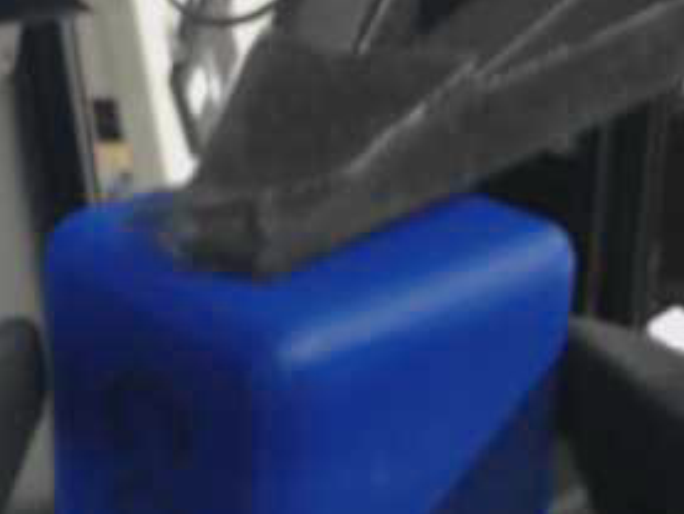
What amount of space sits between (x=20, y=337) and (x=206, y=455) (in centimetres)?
2.0

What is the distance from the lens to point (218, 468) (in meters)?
0.15

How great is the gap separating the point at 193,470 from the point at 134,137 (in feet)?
2.95

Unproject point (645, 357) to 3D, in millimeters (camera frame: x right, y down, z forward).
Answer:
(26, 8, 136)

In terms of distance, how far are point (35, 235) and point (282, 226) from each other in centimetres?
62.5

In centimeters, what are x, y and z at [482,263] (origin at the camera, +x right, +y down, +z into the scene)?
(1.4, 0.1, 15.6)

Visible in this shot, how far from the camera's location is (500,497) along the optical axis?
165 mm

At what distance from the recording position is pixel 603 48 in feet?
0.58

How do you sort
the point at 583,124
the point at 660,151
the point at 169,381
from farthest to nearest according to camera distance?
the point at 660,151, the point at 583,124, the point at 169,381

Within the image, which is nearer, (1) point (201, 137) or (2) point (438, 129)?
(2) point (438, 129)

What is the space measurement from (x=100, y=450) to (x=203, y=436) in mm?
17

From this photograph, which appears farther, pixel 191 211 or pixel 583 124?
pixel 583 124

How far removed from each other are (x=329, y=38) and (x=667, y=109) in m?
0.06

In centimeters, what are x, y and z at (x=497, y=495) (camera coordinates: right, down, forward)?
(1.6, 2.5, 16.5)

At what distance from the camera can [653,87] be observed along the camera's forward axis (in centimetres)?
18.9

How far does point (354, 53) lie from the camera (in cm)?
16.9

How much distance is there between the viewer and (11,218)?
73.2 centimetres

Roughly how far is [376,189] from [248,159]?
0.043ft

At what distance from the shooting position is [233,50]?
1.15 meters

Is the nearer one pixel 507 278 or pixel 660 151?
pixel 507 278

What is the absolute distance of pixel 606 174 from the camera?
0.23 metres

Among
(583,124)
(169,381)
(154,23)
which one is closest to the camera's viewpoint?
(169,381)

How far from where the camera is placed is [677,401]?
12.3cm
